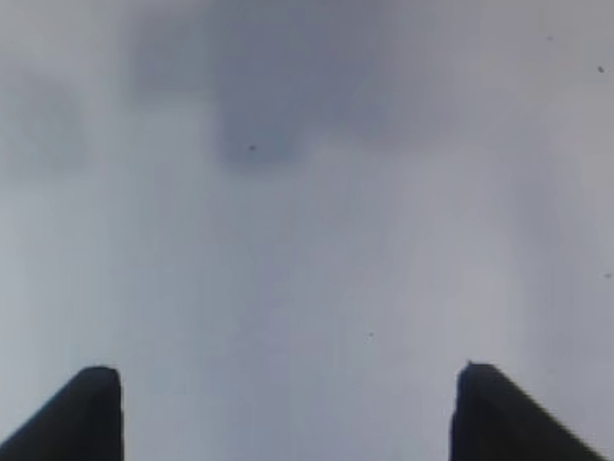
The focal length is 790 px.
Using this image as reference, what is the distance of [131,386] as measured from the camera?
23.7 centimetres

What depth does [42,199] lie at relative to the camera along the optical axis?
223 millimetres

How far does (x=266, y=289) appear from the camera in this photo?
0.794 feet

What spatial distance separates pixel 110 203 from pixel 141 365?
0.049 metres

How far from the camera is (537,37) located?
0.820ft

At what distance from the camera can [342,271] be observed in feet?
0.810

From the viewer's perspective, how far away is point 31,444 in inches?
3.65

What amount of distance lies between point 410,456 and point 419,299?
0.172 feet

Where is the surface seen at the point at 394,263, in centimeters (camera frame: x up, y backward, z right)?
(-1.0, -25.1, 2.7)

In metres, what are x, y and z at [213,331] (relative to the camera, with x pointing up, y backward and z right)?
(-0.031, -0.240, -0.028)

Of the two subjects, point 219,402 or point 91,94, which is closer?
point 91,94

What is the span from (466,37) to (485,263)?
0.234 feet

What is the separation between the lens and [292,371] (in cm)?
24.8

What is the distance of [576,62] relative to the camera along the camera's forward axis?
25.4cm

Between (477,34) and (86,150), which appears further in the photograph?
(477,34)

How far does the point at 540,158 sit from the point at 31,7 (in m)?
0.160

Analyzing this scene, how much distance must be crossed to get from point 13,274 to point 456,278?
0.445ft

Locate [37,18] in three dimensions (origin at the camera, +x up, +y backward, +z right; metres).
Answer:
(0.058, -0.215, -0.074)

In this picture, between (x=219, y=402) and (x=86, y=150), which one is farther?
(x=219, y=402)

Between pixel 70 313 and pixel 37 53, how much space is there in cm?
7.4

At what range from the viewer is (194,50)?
0.742ft
